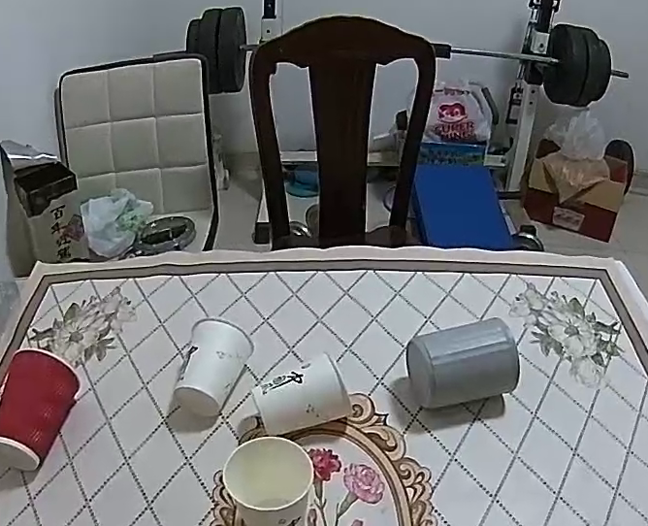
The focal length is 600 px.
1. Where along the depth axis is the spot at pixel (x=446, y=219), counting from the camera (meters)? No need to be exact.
1.92 m
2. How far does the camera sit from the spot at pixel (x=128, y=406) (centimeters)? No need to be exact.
65 cm
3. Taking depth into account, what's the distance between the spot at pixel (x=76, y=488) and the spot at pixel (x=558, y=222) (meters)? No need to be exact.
2.21 m
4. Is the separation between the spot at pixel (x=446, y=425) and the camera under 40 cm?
no
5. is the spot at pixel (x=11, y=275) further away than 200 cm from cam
no
